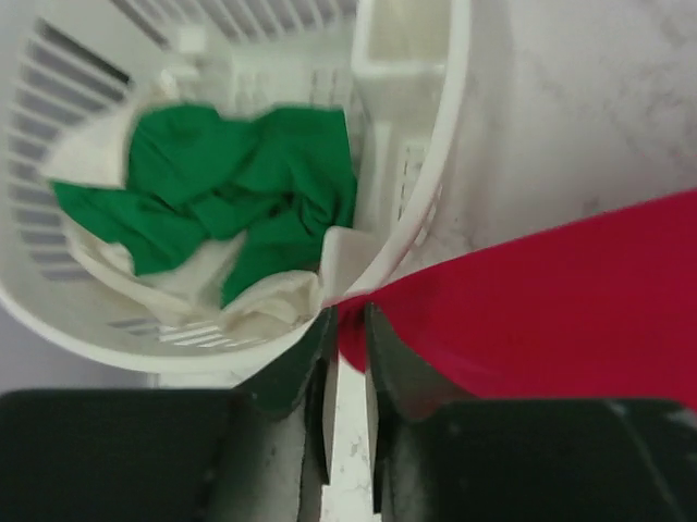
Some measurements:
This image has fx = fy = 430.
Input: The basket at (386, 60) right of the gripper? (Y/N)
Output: Y
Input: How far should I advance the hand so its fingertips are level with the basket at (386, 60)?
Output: 25.2 cm
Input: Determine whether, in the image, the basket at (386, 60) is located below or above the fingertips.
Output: above
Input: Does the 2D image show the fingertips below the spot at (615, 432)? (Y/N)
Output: N
